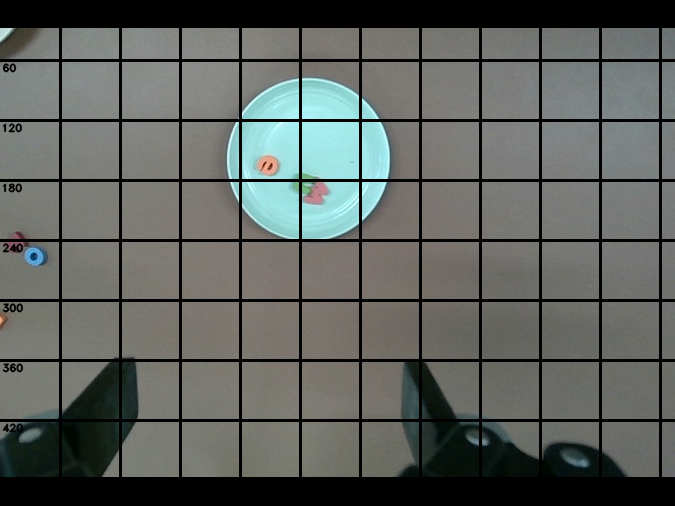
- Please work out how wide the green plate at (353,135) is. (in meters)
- 0.199 m
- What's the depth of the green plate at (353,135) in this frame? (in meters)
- 0.565 m
